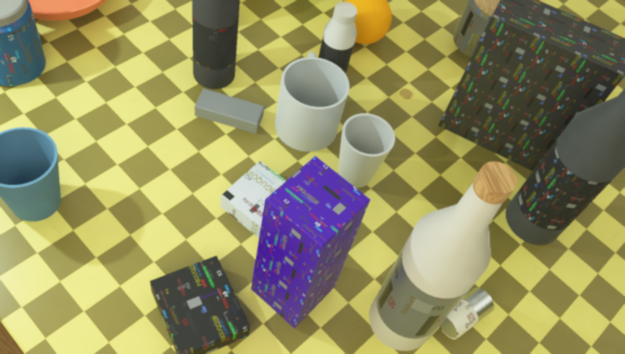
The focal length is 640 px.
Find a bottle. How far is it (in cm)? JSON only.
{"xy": [340, 36], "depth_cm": 86.5}
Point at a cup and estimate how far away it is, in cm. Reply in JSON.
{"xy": [365, 141], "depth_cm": 84.2}
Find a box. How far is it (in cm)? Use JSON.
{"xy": [306, 239], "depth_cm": 57.6}
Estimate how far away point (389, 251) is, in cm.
80.2
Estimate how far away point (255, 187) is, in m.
0.792
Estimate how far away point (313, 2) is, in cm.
103.9
